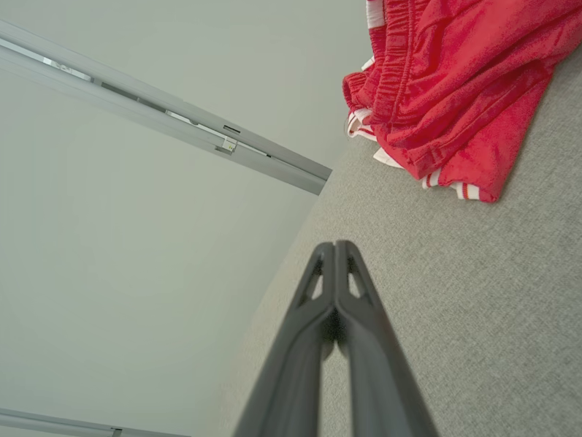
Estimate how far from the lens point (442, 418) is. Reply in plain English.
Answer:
About 16.8 cm.
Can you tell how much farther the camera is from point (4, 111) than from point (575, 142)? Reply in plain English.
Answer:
Roughly 45.5 cm farther from the camera.
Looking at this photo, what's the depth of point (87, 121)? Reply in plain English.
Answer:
The depth is 64.3 cm.
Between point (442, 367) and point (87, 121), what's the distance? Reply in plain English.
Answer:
~67.8 cm
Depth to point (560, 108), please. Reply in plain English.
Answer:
15.8 cm.
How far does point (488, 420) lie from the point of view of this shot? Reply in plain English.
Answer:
Roughly 14.9 cm.
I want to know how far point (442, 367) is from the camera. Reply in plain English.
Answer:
About 17.6 cm from the camera.
